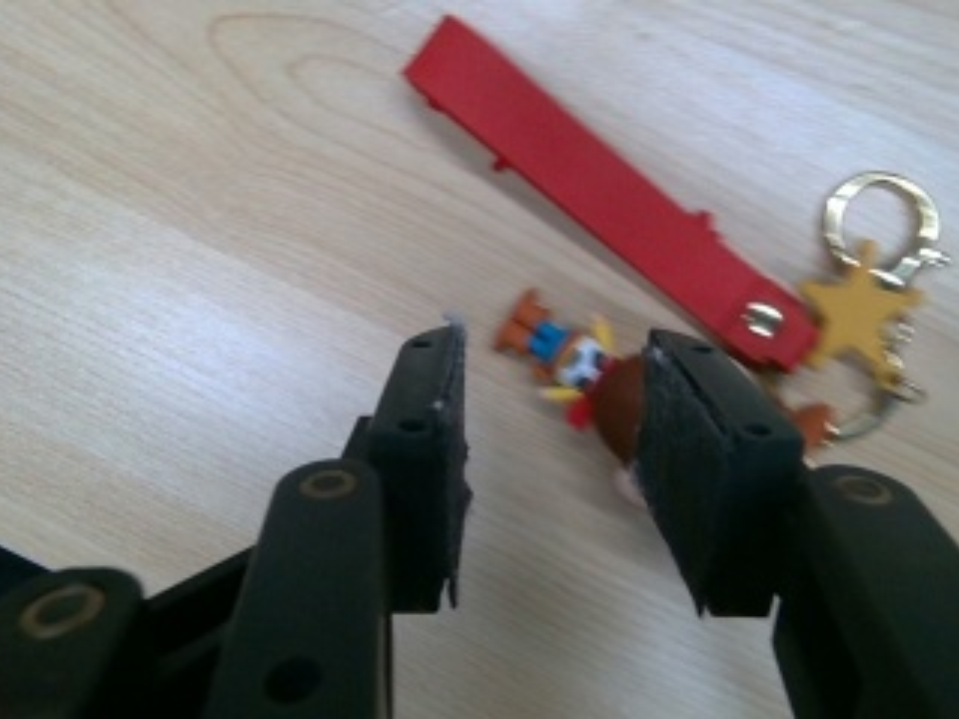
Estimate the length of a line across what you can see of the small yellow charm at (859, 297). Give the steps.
Real span ≈ 2.6 cm
Opposite edges: (846, 350), (874, 243)
Apparent span = √((874 - 846)² + (350 - 243)²) = 111 px
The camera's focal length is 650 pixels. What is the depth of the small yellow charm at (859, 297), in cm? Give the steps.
Distance from the camera = focal length × real span / apparent span = 650 × 2.6 / 111 = 15.2 cm
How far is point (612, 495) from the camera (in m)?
0.159
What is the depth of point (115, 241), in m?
0.158
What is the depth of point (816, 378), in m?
0.154
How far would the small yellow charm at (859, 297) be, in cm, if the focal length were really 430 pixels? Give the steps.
Distance from the camera = focal length × real span / apparent span = 430 × 2.6 / 111 = 10.1 cm
